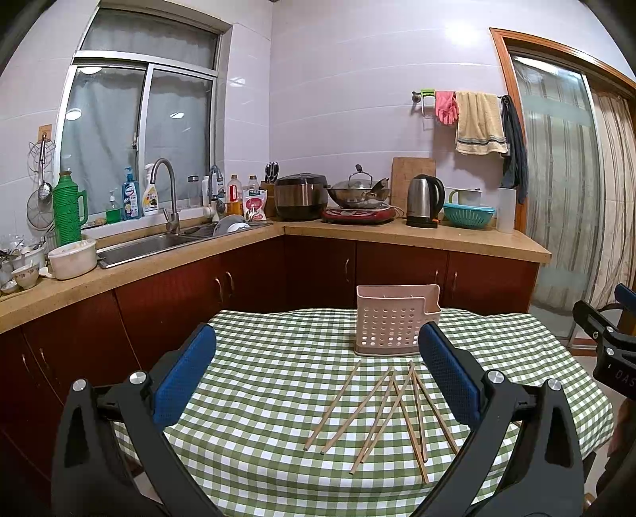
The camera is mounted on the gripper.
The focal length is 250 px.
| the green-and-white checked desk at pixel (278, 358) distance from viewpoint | 50.3 cm |
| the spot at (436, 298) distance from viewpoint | 50.2 cm |
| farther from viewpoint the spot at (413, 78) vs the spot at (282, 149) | the spot at (282, 149) |
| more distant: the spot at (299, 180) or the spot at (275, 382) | the spot at (299, 180) |
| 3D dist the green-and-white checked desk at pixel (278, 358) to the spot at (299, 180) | 91.1 cm |
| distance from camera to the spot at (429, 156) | 121.5 cm |
